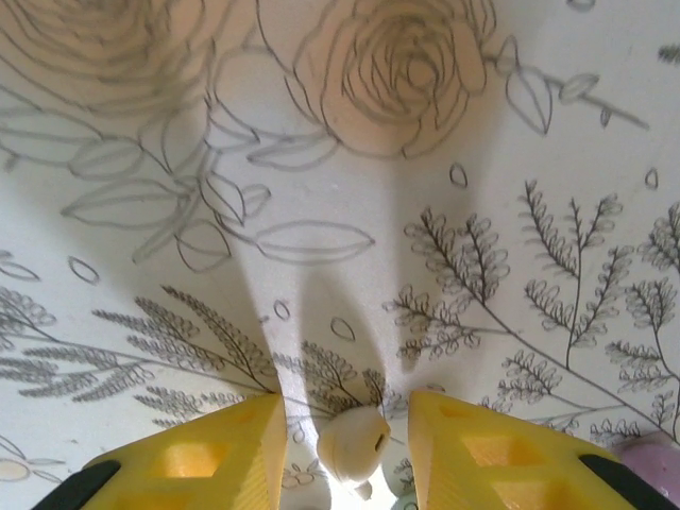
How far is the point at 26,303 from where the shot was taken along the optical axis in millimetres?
72

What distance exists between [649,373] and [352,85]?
103 mm

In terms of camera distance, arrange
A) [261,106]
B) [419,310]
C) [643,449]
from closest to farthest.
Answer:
[261,106]
[419,310]
[643,449]

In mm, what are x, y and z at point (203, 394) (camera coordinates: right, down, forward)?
(-30, 30, 87)

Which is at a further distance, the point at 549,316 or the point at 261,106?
the point at 549,316

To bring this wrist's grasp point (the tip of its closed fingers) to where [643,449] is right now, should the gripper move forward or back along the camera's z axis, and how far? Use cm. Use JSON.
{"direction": "forward", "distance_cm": 2.1}

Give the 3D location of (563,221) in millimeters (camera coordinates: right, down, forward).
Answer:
(42, -6, 78)

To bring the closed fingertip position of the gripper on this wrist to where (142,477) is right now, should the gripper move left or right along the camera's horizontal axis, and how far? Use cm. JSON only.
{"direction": "left", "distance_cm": 3.0}

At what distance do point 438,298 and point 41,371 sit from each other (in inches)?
3.09

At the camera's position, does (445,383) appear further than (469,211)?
Yes

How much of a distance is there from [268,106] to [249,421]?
2.18 inches

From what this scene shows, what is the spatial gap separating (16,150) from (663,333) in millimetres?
133

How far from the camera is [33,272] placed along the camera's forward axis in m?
0.07

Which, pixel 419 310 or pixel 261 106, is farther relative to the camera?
pixel 419 310

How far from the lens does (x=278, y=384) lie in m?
0.09

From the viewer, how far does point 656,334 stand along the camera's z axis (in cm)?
9.7

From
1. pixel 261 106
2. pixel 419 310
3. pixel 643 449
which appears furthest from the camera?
pixel 643 449

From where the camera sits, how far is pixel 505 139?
0.07 m

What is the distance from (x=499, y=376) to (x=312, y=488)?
57mm

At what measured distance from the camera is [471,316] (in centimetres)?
8.6

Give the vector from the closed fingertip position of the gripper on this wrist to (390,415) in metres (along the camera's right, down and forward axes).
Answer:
(0.010, 0.003, 0.005)

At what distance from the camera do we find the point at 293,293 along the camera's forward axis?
0.08 metres

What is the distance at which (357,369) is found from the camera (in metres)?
0.09

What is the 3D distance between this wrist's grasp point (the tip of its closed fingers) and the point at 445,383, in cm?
2.3

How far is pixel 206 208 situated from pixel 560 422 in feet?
0.34

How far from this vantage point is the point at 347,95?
0.06 m

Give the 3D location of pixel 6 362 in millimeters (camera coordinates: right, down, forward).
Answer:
(-63, 20, 77)
